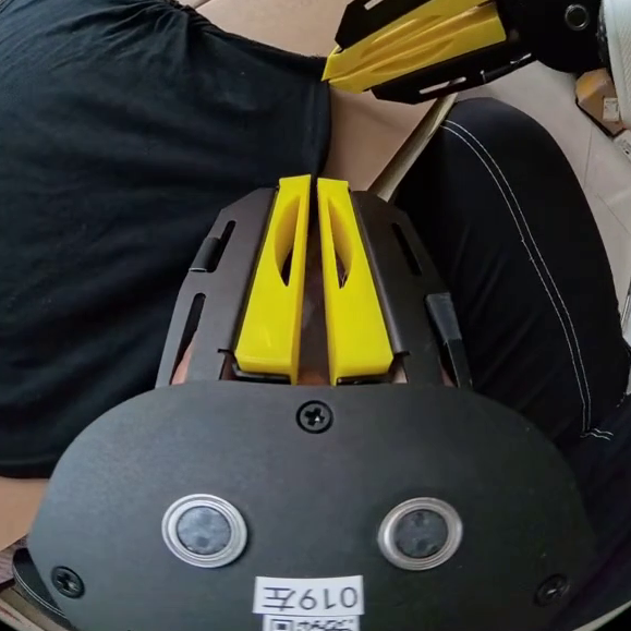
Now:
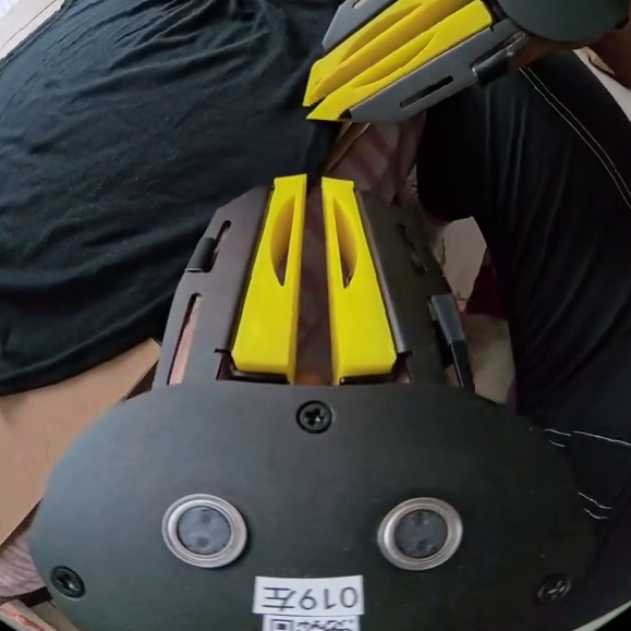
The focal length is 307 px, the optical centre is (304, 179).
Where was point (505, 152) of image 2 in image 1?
[465, 288]
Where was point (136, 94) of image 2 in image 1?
[55, 170]
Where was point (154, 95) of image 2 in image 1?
[73, 178]
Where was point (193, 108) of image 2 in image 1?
[113, 213]
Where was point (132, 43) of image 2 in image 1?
[61, 81]
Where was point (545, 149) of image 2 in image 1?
[508, 304]
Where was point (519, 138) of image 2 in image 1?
[484, 284]
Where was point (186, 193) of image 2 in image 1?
[105, 330]
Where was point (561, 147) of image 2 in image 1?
[526, 308]
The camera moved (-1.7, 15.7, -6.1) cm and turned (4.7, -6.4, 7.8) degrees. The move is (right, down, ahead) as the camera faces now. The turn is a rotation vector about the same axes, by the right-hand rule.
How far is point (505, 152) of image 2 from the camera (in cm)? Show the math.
Match in image 1: (465, 288)
Lens distortion: too large to triangulate
Estimated depth ≈ 34.3 cm
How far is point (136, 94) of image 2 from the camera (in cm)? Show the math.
Match in image 1: (55, 170)
Lens distortion: too large to triangulate
Estimated depth ≈ 35.3 cm
